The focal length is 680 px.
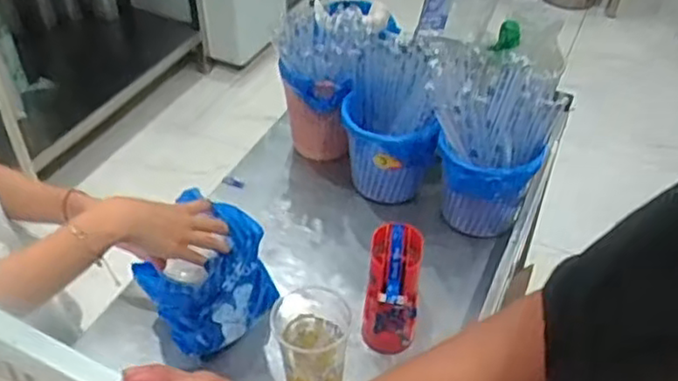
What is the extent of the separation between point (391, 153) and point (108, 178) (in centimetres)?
142.4

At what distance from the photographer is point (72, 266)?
68.7 centimetres

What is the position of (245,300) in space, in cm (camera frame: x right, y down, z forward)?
(-11.9, 13.9, 86.6)

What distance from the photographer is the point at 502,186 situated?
96.9 cm

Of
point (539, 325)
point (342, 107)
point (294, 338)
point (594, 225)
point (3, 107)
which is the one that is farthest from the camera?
point (594, 225)

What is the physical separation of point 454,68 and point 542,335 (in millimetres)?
547

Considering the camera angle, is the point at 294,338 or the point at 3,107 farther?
the point at 3,107

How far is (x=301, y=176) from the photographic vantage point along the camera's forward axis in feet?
3.715

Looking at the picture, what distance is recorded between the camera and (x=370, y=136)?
1001mm

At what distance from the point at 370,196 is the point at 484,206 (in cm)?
18.4

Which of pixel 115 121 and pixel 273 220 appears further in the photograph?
pixel 115 121

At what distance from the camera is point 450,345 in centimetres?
47.3

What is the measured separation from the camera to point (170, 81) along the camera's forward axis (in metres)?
2.490

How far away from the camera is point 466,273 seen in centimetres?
101.3

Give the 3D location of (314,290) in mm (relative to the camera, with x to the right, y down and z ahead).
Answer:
(-34, 142, 963)

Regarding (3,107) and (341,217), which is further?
(3,107)

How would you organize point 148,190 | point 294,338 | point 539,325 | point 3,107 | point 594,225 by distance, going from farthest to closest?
1. point 594,225
2. point 148,190
3. point 3,107
4. point 294,338
5. point 539,325

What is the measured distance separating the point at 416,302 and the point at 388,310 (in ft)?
0.300

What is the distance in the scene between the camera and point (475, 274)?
1.019 m

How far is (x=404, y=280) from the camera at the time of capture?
0.894 meters

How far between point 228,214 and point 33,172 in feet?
4.359

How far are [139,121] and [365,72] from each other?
1572 millimetres

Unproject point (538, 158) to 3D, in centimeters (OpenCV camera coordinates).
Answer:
(28.7, -4.6, 97.3)
